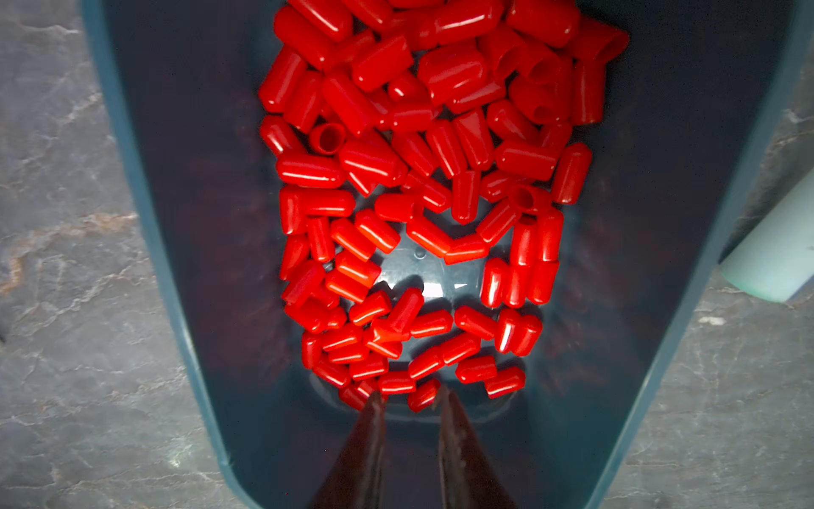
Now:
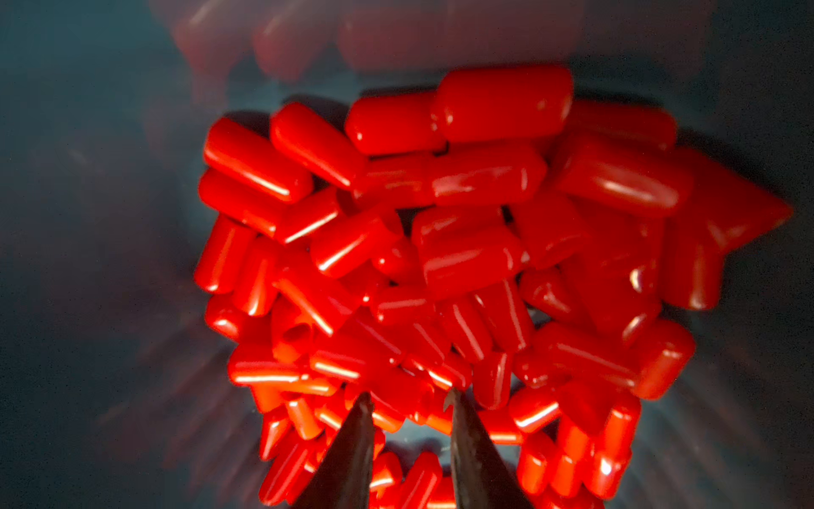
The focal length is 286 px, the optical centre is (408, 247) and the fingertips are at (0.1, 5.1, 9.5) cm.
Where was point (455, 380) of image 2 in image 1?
[439, 200]
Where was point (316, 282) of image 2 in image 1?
[352, 91]
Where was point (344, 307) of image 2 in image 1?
[368, 117]
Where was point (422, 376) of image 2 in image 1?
[417, 192]
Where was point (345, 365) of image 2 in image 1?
[365, 168]
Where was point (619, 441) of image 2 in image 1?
[549, 245]
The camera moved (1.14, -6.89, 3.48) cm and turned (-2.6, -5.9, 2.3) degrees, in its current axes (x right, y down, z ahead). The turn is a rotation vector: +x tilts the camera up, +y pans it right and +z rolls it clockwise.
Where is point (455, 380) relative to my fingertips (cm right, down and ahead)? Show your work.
Match in image 1: (439, 200)
Lens distortion: small
Corrected for the turn = (439, 200) rotated by (2.6, 5.9, -2.3) degrees = (467, 184)
Parallax in y = 184 - 380 = -196 px
Pixels from centre = 184 - 247 = -63 px
Depth = (focal length * move down - pixels from centre * move ahead) / parallax = (286 * (-6.89) - (-63) * 3.48) / (-196) = (-1970.54 - (-219.24)) / (-196) = -1751.3 / (-196) = 8.9 cm
Right of the camera: about 1.5 cm
Down from the camera: about 3.9 cm
Offset = (right, down, depth) - fingertips = (1.5, 3.9, 8.9) - (0.1, 5.1, 9.5) = (1.4, -1.2, -0.6) cm
Would closing now pinch that exact spot? maybe
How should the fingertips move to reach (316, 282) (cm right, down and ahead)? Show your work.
Match in image 1: (352, 91)
Lens distortion: small, but non-square pixels can throw off triangulation
Depth by eye: about 7.6 cm
Right of the camera = (x - centre x) * depth / focal length = (316 - 408) * 7.6 / 286 = -2.4 cm
Down from the camera = (y - centre y) * depth / focal length = (282 - 247) * 7.6 / 286 = 0.9 cm
Offset = (right, down, depth) - fingertips = (-2.4, 0.9, 7.6) - (0.1, 5.1, 9.5) = (-2.5, -4.2, -1.9) cm
Would closing now pinch that exact spot? no
